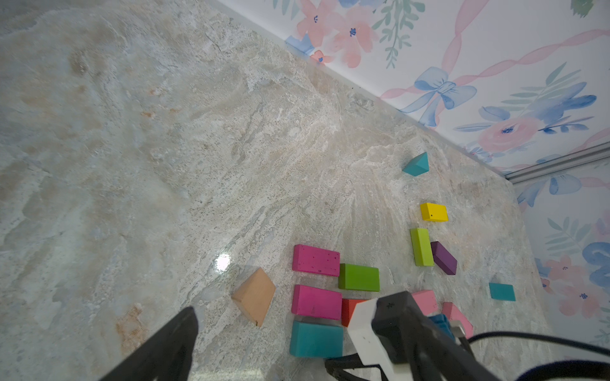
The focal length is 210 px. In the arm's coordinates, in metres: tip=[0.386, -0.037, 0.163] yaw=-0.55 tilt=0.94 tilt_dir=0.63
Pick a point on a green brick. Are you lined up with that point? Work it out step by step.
Green brick: at (358, 277)
Where the gripper would land if it went straight down: (241, 299)
Error right in the image ≈ 0.157 m
Error up in the image ≈ 0.018 m
Image right, in the arm's axes = (cos(yaw), sin(yaw)) = (cos(-0.55), sin(-0.55)) = (0.853, -0.523)
Image up, in the arm's axes = (-sin(yaw), cos(yaw)) = (0.523, 0.853)
Move = error right · image right + error up · image up = 0.157 · (0.853, -0.523) + 0.018 · (0.523, 0.853) = (0.143, -0.067) m
Goal = tip + move = (0.386, -0.037) + (0.143, -0.067) = (0.529, -0.104) m
Distance to move = √(0.143² + (-0.067)²) = 0.158 m
Lined up (within 0.02 m)? 0.158 ≥ 0.02, so no
